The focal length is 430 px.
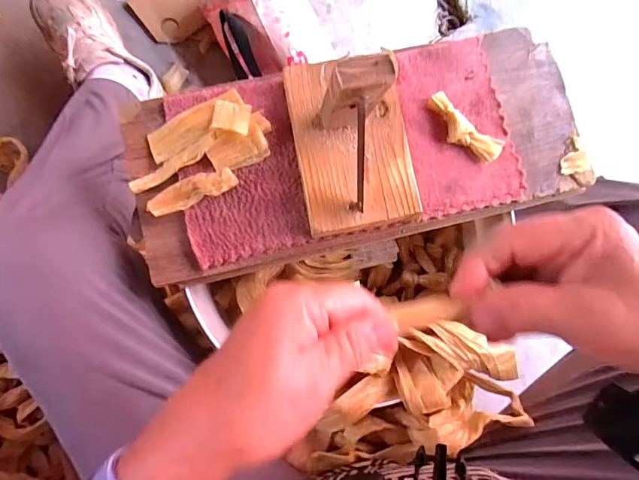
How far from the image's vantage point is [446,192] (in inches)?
14.27

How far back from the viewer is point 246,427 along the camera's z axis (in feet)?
0.600

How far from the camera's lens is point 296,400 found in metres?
0.188

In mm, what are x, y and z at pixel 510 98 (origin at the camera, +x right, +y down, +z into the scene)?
(168, -124, 377)

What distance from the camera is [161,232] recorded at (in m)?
0.354

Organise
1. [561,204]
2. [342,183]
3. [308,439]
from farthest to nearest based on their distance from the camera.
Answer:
[561,204], [308,439], [342,183]

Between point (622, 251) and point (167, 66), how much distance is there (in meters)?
0.692

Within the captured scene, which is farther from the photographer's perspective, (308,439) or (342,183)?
(308,439)

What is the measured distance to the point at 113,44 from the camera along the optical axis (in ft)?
1.928

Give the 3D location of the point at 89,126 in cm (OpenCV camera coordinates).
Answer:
(-26.3, -12.9, 49.0)

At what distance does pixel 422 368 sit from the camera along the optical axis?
37.4 centimetres

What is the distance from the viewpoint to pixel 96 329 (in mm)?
329

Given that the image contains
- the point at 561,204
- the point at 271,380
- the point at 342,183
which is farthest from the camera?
the point at 561,204

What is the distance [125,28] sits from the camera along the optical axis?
68.2 cm

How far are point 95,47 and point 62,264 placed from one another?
376 mm

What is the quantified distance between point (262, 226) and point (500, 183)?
20.4 cm

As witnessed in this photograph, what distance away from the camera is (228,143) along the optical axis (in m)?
0.349

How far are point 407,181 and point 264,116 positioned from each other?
0.132 meters

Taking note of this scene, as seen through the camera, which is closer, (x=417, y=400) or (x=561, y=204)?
(x=417, y=400)

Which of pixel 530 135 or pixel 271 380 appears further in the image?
pixel 530 135

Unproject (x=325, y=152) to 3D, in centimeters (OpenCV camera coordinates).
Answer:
(0.5, -7.1, 34.7)

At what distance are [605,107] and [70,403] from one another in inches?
35.31

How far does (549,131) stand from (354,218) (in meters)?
0.194
